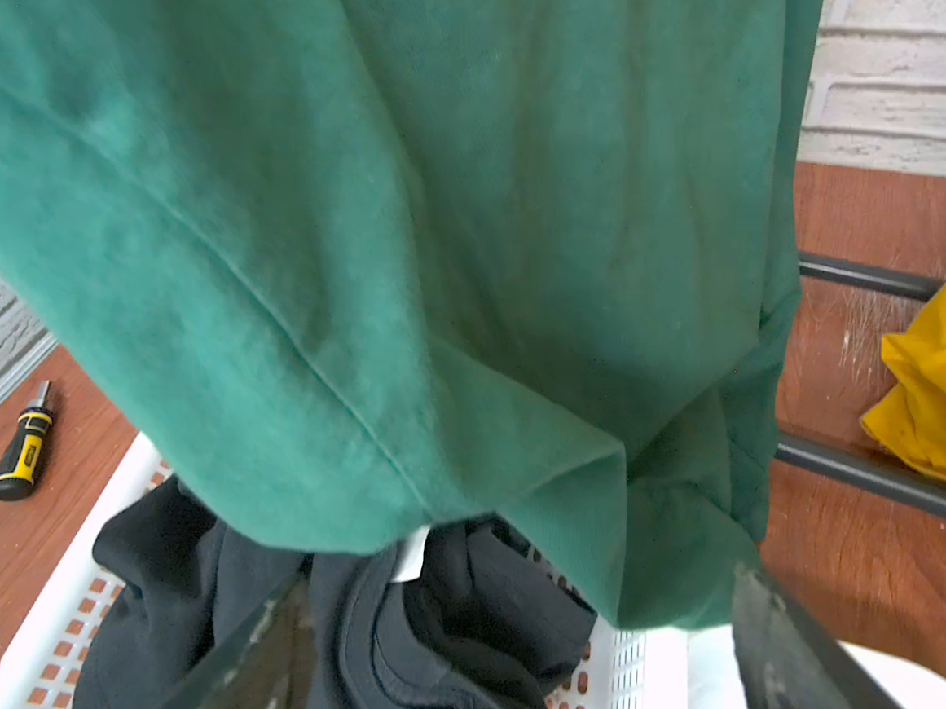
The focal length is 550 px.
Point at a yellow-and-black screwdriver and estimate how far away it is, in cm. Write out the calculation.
Pixel: (19, 461)
Opposite edges: (10, 499), (43, 382)
Apparent size = sqrt((43 - 10)^2 + (499 - 382)^2) = 122 px
Physical size ≈ 11.2 cm
Distance from the camera = focal length * physical size / apparent size = 550 * 11.2 / 122 = 50.5 cm
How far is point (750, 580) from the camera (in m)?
0.091
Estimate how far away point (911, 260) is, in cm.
47.4
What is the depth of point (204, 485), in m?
0.107
